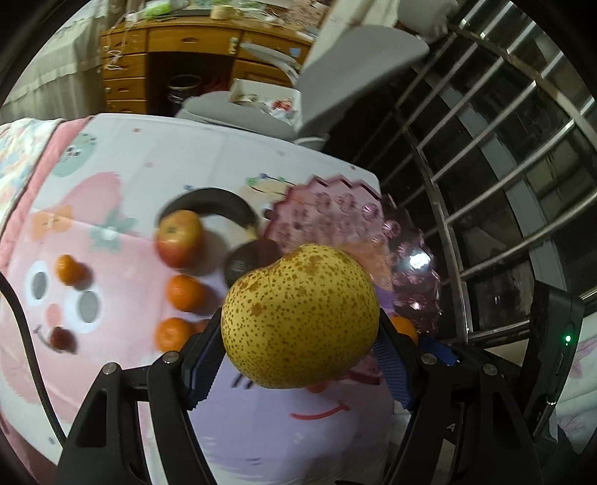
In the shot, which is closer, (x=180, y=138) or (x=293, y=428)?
(x=293, y=428)

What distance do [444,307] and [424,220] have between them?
0.661ft

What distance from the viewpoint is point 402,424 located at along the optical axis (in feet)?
0.85

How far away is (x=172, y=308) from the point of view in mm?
235

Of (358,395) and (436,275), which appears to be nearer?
(358,395)

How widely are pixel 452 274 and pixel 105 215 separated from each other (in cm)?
58.2

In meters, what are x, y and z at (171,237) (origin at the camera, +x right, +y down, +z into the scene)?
(-0.132, -0.016, 0.216)

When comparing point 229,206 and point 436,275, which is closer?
point 229,206

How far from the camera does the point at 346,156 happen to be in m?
0.88

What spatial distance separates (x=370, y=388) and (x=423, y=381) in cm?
26.3

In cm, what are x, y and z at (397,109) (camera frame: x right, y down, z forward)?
(32.1, -45.9, 58.0)

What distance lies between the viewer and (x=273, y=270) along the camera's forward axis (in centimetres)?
8.4

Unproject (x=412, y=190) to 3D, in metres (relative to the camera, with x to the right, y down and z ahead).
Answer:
(0.287, -0.155, 0.507)

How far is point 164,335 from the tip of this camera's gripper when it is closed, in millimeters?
154

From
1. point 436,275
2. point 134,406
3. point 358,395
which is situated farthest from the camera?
point 436,275

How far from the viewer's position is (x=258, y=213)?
0.32 meters

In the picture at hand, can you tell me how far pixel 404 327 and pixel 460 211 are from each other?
1.063 ft

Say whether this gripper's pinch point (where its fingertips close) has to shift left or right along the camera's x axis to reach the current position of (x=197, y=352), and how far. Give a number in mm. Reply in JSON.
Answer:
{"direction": "left", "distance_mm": 37}

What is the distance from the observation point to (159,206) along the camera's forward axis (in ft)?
0.90

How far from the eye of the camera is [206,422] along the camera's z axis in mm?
193

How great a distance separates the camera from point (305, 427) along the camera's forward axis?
0.23 m

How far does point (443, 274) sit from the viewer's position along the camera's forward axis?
38.6 cm

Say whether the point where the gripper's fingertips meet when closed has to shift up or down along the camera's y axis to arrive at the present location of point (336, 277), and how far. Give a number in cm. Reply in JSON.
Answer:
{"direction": "up", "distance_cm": 2.6}

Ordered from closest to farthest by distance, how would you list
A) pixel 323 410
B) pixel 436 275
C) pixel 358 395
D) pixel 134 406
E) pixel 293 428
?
pixel 134 406
pixel 293 428
pixel 323 410
pixel 358 395
pixel 436 275

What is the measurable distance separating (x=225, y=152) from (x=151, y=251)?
0.21 m

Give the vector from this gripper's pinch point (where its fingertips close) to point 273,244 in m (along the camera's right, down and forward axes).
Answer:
(-0.024, -0.044, 0.110)

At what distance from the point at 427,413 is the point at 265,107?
87.3cm
